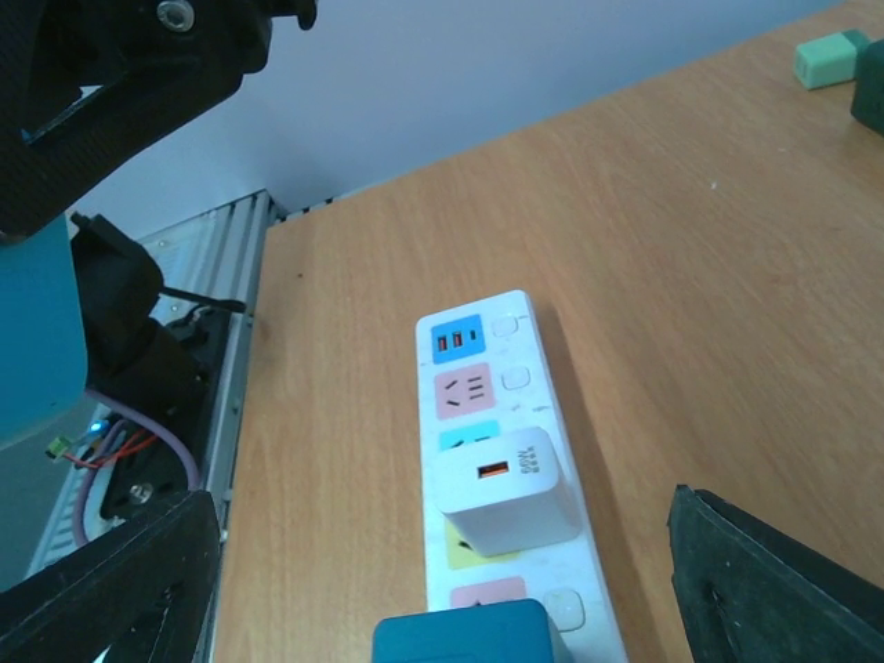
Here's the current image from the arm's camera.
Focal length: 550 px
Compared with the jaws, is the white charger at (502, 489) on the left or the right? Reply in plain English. The white charger at (502, 489) is positioned to the gripper's right.
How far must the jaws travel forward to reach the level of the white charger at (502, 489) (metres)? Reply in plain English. The axial distance from the jaws to the white charger at (502, 489) is 0.091 m.
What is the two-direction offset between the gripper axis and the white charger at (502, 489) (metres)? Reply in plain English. In gripper coordinates, pointing the fingers straight at the white charger at (502, 489) calls for a shift of 0.023 m right and 0.076 m down.
